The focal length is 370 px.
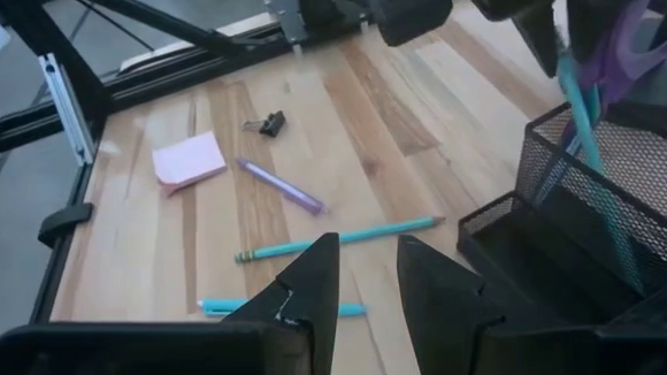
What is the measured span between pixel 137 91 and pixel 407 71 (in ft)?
1.306

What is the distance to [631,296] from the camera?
0.226 m

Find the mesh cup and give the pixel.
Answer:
[608,193]

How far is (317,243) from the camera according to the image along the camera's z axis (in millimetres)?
97

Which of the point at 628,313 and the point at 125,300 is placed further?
the point at 125,300

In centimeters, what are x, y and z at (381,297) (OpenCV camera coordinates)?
(3.6, 8.4, 28.4)

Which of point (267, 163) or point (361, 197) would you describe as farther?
point (267, 163)

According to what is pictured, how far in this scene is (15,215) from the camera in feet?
5.730

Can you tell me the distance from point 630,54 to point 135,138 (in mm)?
526

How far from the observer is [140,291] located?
1.096 ft

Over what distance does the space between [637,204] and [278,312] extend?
0.742 feet

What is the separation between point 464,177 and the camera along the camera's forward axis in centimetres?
34.1

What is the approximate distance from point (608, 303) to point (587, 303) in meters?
0.012

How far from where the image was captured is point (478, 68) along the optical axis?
44.2cm

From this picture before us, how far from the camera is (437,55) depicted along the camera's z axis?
0.479 meters

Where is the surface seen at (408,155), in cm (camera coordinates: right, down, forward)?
(7.6, -3.2, 37.4)

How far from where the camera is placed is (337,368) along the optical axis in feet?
0.844

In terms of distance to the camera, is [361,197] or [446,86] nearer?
[361,197]
